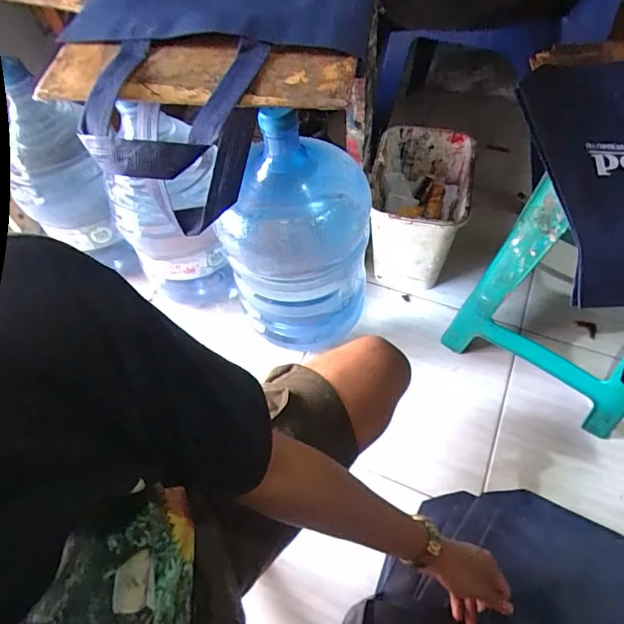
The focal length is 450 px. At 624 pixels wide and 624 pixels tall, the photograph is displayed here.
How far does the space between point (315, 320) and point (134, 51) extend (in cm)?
52.3

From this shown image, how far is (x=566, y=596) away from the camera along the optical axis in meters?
0.603

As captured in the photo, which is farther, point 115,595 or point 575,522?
point 575,522

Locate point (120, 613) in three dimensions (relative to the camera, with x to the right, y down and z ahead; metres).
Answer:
(-0.126, 0.199, 0.294)

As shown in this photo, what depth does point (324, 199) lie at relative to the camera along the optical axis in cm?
70.5

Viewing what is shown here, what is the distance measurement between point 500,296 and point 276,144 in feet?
1.458

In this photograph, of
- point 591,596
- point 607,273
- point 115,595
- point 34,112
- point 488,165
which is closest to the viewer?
point 115,595

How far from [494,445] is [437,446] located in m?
0.103

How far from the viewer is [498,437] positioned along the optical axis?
32.64 inches

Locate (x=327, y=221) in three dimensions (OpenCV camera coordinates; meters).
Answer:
(0.024, -0.146, 0.715)

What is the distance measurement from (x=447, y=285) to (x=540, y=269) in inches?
8.87

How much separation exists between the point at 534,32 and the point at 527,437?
802mm

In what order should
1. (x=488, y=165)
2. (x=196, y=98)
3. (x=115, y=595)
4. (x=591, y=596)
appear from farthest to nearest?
(x=488, y=165) → (x=591, y=596) → (x=196, y=98) → (x=115, y=595)

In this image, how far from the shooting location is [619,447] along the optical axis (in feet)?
2.631

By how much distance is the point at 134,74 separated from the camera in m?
0.398

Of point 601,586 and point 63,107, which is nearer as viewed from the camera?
point 601,586

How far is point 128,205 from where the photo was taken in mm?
791

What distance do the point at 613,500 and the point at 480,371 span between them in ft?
0.980

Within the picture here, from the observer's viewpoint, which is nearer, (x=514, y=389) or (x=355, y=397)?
(x=355, y=397)

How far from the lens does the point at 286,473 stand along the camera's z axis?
1.444ft

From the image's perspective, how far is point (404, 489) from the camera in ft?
2.570

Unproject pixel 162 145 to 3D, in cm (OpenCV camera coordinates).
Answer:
(-11.4, -12.7, 34.1)

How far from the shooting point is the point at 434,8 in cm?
87.0
